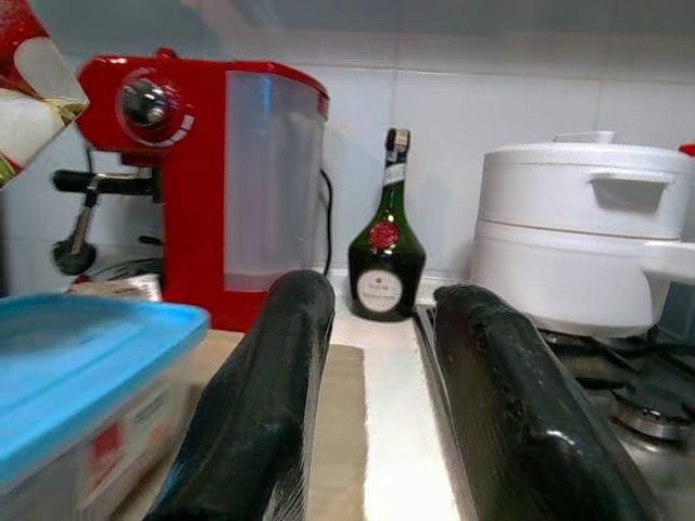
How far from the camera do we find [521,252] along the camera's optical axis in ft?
1.413

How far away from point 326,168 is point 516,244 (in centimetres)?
32.3

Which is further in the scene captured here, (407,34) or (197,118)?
(407,34)

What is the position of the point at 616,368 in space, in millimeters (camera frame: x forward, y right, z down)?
(386, 238, 101)

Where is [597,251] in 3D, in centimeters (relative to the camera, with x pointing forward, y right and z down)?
(39.5, 22.7, -0.3)

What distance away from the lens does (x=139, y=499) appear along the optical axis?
212mm

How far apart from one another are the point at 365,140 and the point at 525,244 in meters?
0.313

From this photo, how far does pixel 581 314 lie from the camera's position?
40.6cm

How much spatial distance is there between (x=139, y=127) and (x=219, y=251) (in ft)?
0.483

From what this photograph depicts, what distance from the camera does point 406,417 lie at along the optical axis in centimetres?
33.6

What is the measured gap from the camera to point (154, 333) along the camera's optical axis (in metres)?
0.243

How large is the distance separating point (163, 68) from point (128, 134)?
7.5 cm

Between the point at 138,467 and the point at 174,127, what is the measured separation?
0.334m

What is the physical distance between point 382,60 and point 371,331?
1.291 ft

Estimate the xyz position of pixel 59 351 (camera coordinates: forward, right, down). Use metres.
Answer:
(0.208, -0.137, 0.046)

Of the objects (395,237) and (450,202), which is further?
(450,202)

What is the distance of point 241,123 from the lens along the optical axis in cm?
44.3

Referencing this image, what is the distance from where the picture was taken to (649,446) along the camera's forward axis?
0.288 m

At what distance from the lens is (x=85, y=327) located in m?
0.243

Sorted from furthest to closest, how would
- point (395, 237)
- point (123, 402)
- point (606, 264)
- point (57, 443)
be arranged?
point (395, 237)
point (606, 264)
point (123, 402)
point (57, 443)

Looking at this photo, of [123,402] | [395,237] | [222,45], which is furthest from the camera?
[222,45]

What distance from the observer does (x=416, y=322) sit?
0.570 meters
